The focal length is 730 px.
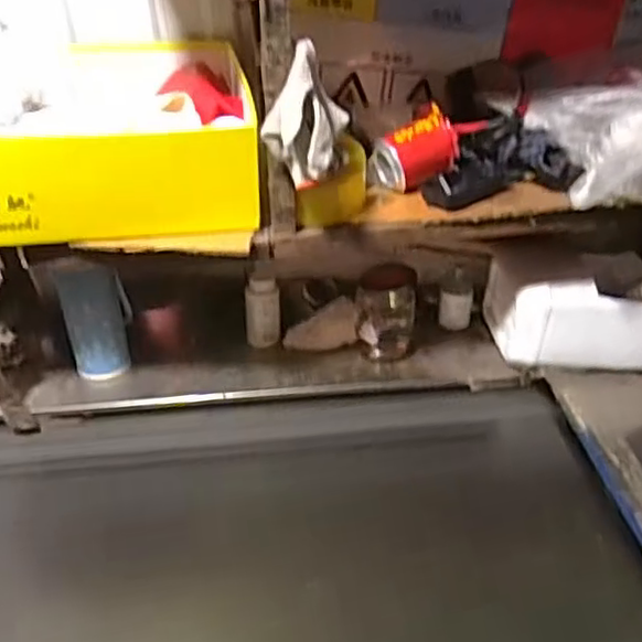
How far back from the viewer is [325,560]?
32.78 inches

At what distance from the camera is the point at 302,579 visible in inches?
32.40

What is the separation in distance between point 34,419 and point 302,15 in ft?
1.987

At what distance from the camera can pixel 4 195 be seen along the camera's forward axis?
731 millimetres

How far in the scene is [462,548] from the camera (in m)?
0.794

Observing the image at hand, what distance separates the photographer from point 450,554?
0.798m

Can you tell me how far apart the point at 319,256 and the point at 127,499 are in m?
0.459

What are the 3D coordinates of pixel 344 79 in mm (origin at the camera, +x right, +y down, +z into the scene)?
(32, -315, 971)

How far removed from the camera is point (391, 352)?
3.467 feet

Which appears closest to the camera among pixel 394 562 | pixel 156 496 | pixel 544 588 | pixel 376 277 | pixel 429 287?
pixel 544 588

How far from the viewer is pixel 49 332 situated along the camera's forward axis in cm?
103.1

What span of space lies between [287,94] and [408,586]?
535 millimetres

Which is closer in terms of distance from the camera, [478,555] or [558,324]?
[478,555]

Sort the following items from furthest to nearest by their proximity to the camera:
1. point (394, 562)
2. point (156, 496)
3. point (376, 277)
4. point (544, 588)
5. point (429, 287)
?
point (429, 287) → point (376, 277) → point (156, 496) → point (394, 562) → point (544, 588)

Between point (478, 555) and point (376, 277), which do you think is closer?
point (478, 555)

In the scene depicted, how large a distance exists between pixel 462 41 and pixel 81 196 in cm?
53.5

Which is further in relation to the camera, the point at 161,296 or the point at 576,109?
the point at 161,296

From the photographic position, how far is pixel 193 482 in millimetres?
917

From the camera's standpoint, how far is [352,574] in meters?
0.817

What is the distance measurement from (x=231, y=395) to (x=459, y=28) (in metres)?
0.568

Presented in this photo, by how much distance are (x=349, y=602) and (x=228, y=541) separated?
163 mm

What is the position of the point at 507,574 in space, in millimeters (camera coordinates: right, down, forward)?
(202, 273, 759)

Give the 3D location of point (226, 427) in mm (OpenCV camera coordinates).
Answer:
(-125, 143, 969)
